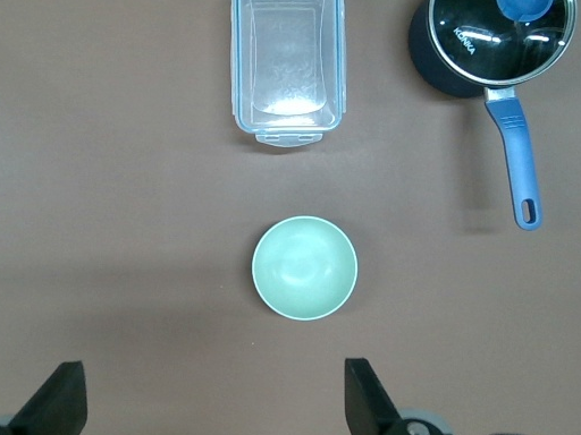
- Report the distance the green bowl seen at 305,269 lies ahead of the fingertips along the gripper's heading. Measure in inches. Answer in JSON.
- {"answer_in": 16.8}
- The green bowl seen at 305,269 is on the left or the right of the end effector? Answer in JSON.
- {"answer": "right"}
